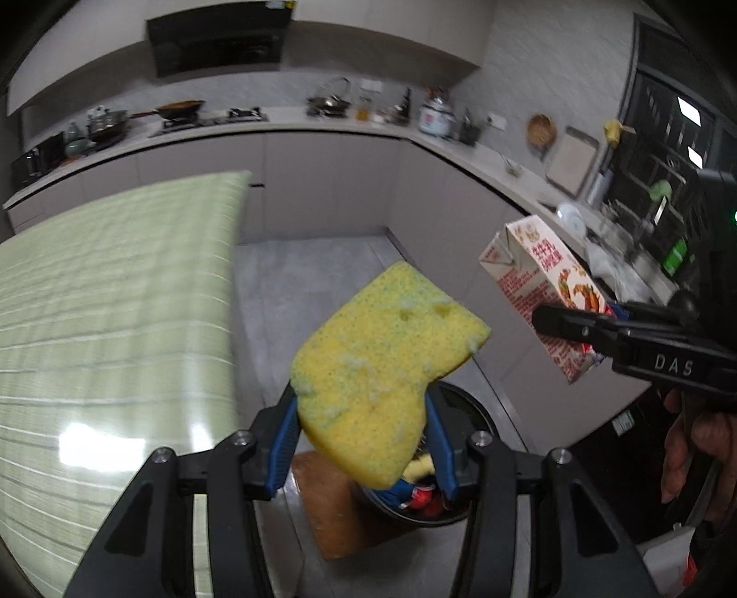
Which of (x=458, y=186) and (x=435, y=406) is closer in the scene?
(x=435, y=406)

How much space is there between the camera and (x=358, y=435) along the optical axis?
85 millimetres

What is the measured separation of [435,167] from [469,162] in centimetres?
24.3

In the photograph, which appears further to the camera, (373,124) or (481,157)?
(373,124)

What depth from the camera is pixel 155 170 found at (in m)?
1.11

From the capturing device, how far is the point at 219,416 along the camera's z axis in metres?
0.16

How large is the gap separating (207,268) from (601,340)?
1.047 ft

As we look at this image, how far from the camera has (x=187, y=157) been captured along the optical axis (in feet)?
3.76

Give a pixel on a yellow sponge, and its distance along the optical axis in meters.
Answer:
[387, 368], 0.102 meters

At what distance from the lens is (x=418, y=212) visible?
1570 millimetres

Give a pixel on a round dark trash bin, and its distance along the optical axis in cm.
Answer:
(436, 510), 47.4 cm

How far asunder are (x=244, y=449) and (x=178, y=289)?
8.66 inches

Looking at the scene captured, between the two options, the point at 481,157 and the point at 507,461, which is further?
the point at 481,157

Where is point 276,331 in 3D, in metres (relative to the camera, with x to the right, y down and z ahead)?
(-0.394, 0.086, 1.288)

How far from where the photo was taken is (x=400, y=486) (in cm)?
45.9

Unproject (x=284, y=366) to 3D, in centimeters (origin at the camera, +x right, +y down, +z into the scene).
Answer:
(-32.2, 22.8, 116.3)

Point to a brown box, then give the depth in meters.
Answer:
(327, 506), 0.469 meters

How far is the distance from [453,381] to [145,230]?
4.199ft

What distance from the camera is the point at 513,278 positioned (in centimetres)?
15.8

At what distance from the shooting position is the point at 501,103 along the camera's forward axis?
1.30 meters

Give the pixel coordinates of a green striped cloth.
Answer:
(106, 331)
